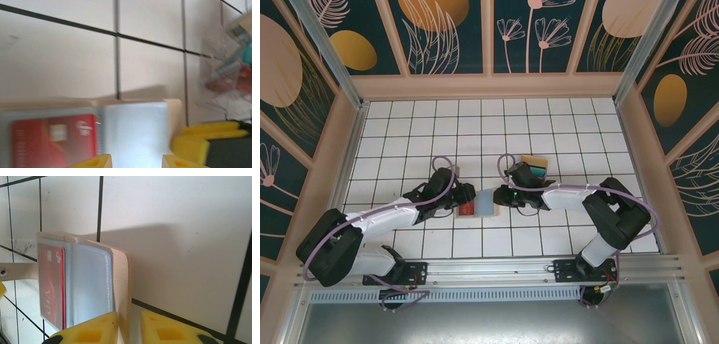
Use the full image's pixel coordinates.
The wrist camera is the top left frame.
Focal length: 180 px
[request] What's the distance from the claw tips to the red credit card located at (53, 144)?
(A) 60 mm
(B) 37 mm
[reply] (A)
